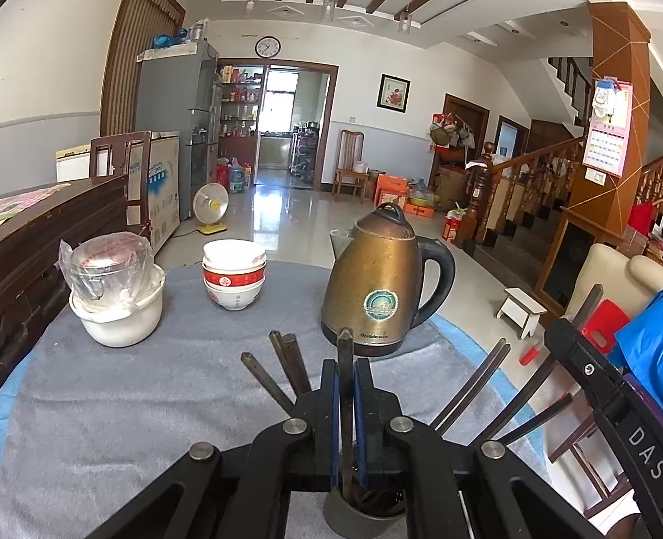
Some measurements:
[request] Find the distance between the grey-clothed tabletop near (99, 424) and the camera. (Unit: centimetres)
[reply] Depth: 26.1 cm.
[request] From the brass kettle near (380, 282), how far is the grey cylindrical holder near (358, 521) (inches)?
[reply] 12.6 in or so.
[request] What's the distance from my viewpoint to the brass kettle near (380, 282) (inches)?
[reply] I'd say 17.1 in.
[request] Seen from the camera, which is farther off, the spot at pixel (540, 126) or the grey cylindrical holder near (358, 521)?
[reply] I'd go with the spot at pixel (540, 126).
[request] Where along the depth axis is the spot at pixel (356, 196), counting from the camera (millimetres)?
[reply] Around 4579 mm.
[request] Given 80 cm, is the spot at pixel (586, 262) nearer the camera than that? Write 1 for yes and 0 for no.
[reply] 0
